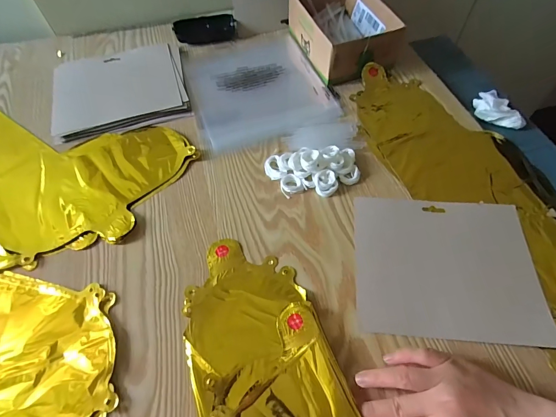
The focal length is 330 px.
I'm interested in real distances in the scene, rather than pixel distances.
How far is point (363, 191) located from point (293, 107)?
0.187 metres

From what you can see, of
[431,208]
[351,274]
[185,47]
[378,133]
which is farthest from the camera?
[185,47]

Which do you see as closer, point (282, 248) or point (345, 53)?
point (282, 248)

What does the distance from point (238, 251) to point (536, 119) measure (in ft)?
8.772

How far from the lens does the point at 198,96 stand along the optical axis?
1.763 ft

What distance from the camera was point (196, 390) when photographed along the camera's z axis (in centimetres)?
30.8

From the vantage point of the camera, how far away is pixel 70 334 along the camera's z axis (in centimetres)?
34.2

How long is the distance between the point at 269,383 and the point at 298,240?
0.155m

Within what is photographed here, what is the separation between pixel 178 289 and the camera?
0.366m

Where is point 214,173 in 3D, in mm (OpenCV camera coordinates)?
(-87, -49, 453)

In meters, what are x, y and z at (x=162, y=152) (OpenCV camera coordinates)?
(-0.165, -0.079, 0.469)

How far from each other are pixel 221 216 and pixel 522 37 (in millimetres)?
1468

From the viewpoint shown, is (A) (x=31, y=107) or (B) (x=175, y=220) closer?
(B) (x=175, y=220)

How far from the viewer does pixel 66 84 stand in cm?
55.2

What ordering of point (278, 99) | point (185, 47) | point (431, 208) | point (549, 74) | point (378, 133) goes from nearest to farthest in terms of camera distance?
point (431, 208) → point (378, 133) → point (278, 99) → point (185, 47) → point (549, 74)

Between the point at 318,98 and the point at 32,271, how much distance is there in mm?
453

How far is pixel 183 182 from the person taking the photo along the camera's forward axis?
1.462 feet

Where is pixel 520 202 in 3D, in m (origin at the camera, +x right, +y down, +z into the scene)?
(0.299, -0.007, 0.406)

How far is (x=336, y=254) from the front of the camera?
38.0 centimetres

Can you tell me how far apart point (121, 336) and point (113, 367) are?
31 millimetres

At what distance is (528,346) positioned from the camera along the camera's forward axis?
1.060 ft

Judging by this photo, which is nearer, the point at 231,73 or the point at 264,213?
the point at 264,213

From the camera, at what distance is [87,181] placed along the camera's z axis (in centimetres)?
45.2
